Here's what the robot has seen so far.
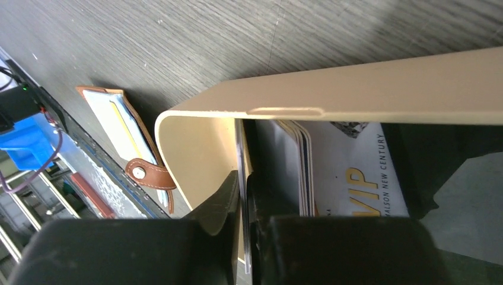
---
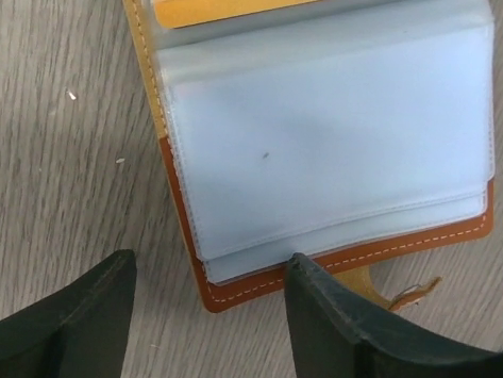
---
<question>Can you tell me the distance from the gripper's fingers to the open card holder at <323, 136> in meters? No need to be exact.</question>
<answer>0.05 m</answer>
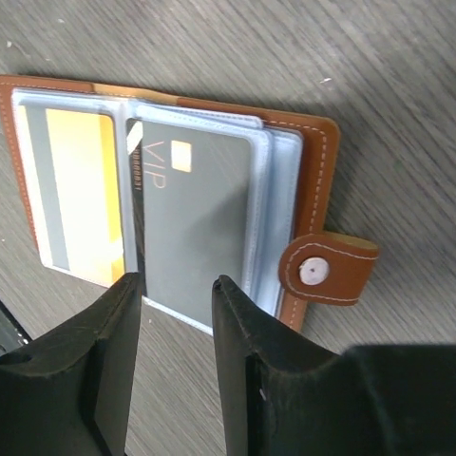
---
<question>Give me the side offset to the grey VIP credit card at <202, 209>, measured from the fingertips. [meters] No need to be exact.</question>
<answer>right by 0.01 m</answer>
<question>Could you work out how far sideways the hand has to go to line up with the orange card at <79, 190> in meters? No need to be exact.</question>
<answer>left by 0.04 m</answer>
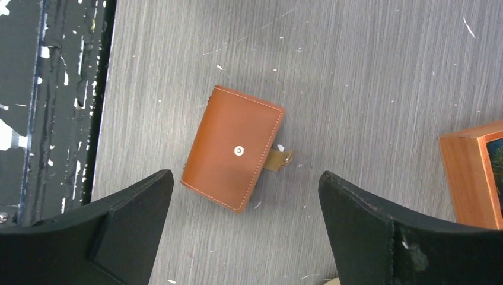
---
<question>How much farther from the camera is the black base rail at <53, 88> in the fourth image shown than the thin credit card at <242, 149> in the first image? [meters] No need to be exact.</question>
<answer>0.15 m</answer>
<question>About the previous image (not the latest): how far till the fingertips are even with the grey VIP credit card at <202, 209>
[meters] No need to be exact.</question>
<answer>0.02 m</answer>
